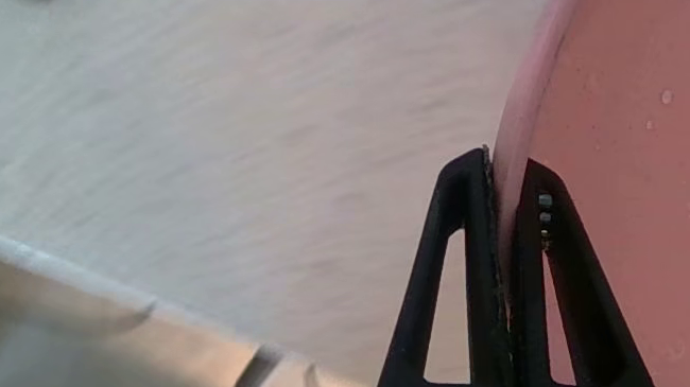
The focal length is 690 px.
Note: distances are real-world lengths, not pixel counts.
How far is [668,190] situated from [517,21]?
0.303 ft

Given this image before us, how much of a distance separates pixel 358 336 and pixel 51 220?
0.12 m

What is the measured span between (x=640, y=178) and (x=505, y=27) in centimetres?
9.3

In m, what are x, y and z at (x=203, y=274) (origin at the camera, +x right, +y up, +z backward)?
(-0.052, -0.030, -0.269)

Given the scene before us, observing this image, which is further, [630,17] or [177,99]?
[177,99]

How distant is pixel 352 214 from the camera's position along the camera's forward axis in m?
0.25

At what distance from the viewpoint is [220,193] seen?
0.838 ft

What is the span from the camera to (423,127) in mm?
239

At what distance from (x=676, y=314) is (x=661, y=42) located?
0.07 metres

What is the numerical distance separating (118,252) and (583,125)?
19.0cm

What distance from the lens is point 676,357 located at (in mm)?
164

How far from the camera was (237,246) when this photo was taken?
0.26 metres

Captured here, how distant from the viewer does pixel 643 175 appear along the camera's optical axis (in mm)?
147

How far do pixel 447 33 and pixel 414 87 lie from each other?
2.1 centimetres

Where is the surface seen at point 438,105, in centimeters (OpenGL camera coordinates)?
(3.3, 3.0, -23.6)

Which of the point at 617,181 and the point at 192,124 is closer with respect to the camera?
the point at 617,181

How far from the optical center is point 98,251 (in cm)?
26.9

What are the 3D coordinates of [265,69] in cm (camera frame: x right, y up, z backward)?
(-2.5, 4.2, -23.6)

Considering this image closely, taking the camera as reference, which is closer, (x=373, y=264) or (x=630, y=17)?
(x=630, y=17)

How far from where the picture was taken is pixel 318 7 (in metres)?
0.23

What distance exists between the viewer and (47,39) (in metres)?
0.24
